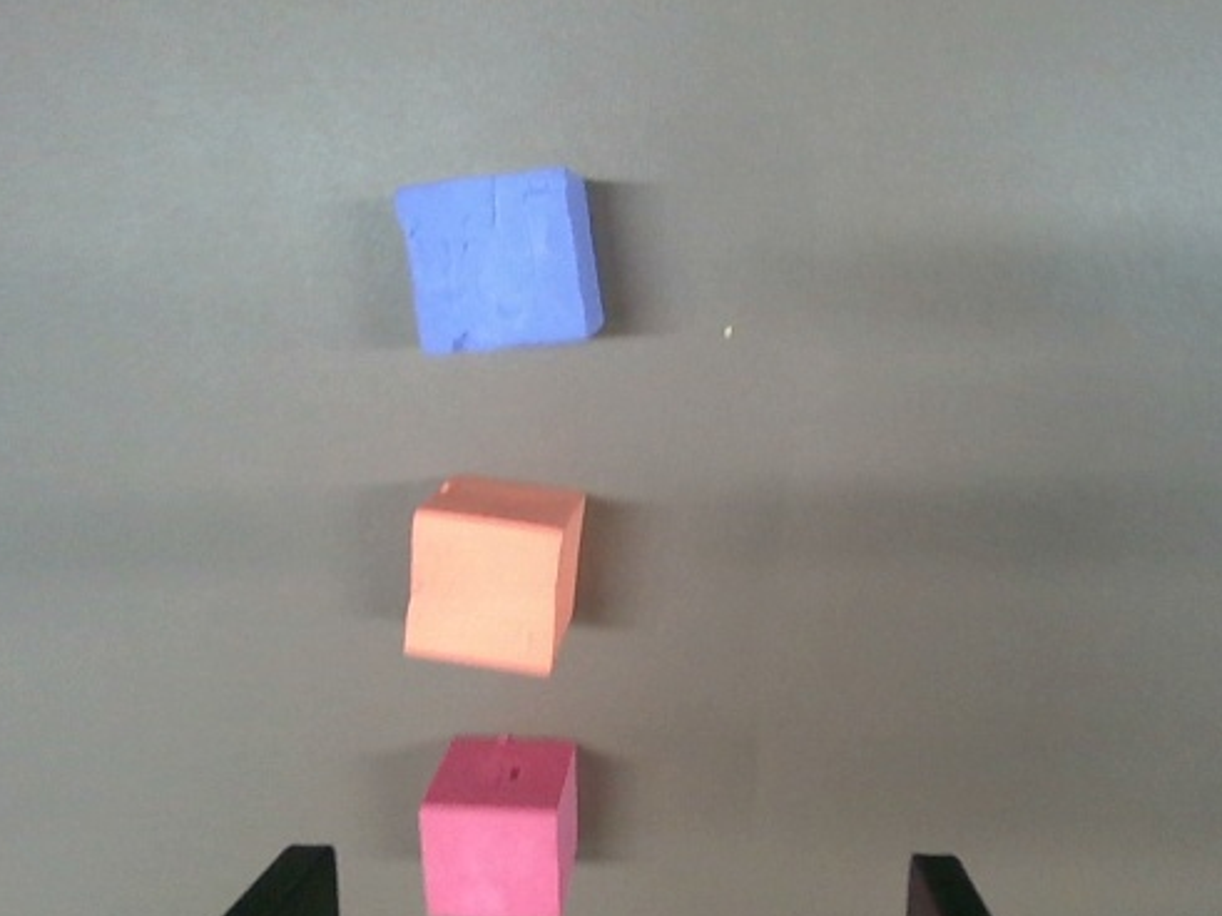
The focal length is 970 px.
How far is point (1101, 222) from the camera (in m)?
0.39
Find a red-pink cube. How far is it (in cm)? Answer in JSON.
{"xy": [499, 835], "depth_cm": 41.5}
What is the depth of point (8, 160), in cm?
38.8
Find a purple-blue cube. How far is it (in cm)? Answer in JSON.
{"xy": [499, 262], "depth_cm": 34.1}
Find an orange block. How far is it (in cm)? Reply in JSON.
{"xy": [491, 578], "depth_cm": 37.2}
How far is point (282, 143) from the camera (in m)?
0.38
